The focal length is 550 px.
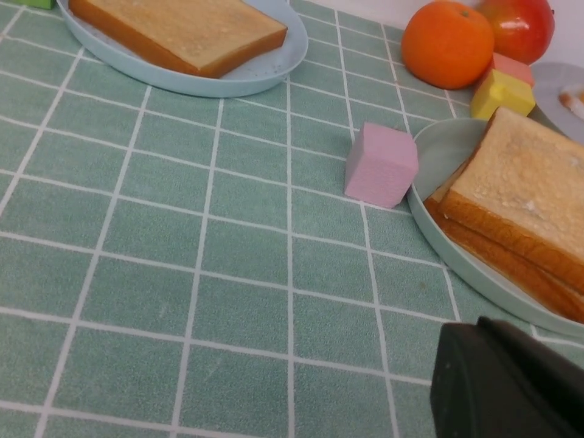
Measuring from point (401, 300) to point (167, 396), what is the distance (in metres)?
0.146

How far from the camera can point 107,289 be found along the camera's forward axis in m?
0.252

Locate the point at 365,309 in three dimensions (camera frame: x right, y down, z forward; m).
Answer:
(0.040, 0.049, 0.299)

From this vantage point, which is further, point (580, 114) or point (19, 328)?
point (580, 114)

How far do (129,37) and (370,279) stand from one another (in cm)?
23.2

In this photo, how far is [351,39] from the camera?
0.553 metres

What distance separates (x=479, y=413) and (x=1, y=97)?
32.6 centimetres

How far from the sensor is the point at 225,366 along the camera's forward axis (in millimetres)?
244

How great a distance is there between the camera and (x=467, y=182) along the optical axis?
0.333 m

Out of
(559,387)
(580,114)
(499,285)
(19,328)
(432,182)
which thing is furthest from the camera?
(580,114)

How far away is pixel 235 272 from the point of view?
0.286m

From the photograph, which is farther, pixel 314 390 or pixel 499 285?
pixel 499 285

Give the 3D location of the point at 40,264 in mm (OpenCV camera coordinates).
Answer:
(-116, 21, 249)

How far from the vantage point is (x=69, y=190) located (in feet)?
0.943

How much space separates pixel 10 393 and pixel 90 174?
13.3 centimetres

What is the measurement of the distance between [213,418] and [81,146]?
17.8 centimetres

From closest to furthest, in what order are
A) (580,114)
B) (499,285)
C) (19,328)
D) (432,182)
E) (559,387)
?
(559,387)
(19,328)
(499,285)
(432,182)
(580,114)

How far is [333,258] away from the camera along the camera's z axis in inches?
12.56

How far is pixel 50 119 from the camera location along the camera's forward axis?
0.323m

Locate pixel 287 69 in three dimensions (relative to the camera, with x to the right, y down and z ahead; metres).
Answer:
(-0.004, -0.118, 0.433)

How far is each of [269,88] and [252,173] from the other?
0.322 feet

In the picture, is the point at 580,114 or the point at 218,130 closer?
the point at 218,130

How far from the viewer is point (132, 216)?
0.289 meters
